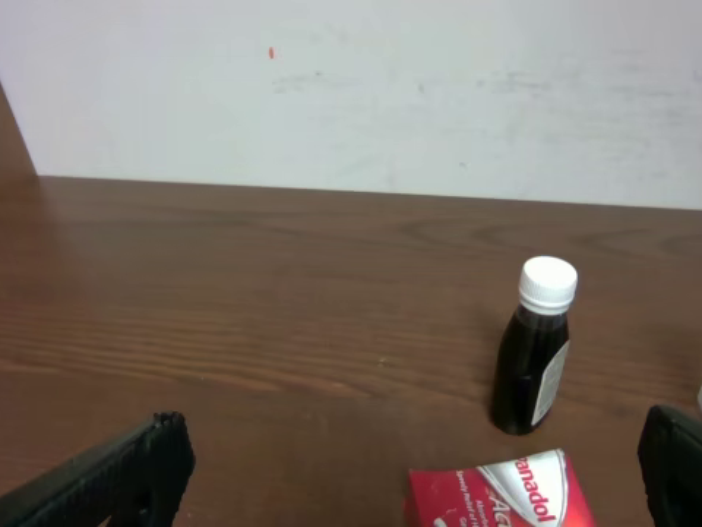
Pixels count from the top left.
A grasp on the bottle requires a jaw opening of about 4 cm.
